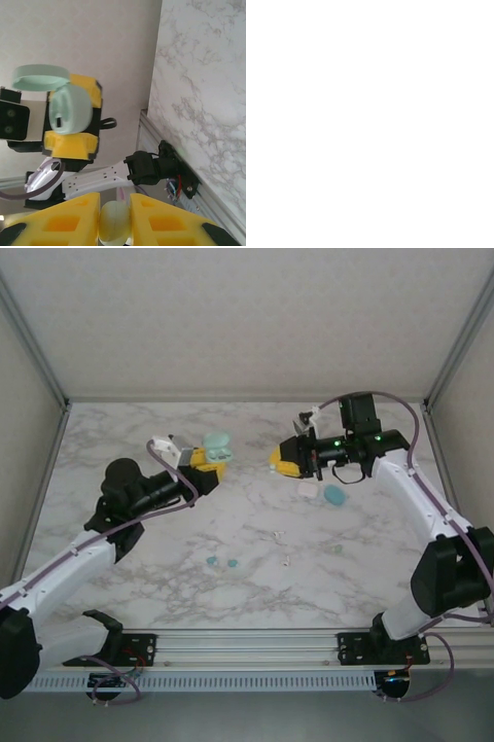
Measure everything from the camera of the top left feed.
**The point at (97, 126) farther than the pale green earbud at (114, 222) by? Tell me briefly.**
Depth-wise, the point at (97, 126) exceeds the pale green earbud at (114, 222) by 0.13 metres.

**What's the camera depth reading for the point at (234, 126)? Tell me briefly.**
In camera coordinates, the point at (234, 126) has a depth of 0.39 metres.

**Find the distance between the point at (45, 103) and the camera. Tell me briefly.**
The depth of the point at (45, 103) is 0.25 metres.

